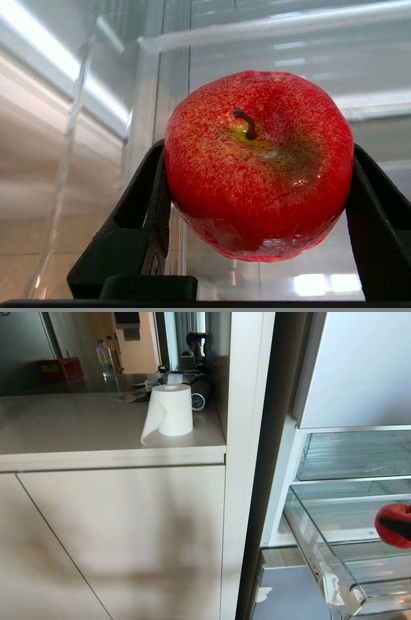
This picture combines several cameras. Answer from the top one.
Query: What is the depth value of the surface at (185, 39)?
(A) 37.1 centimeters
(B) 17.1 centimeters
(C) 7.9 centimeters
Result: (A) 37.1 centimeters
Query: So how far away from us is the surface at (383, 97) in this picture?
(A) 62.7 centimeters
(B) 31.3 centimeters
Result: (B) 31.3 centimeters
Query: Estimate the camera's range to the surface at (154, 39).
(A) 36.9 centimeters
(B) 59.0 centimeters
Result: (A) 36.9 centimeters
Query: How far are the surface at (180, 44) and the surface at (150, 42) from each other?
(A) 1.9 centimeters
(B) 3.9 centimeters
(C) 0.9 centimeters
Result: (B) 3.9 centimeters
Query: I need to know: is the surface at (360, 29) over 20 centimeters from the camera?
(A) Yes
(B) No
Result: (A) Yes
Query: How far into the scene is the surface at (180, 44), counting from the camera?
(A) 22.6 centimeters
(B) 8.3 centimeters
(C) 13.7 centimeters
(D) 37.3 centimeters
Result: (D) 37.3 centimeters
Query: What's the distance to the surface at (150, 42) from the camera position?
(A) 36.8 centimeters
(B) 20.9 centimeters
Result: (A) 36.8 centimeters
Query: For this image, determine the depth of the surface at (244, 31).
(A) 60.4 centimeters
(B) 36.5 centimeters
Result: (B) 36.5 centimeters
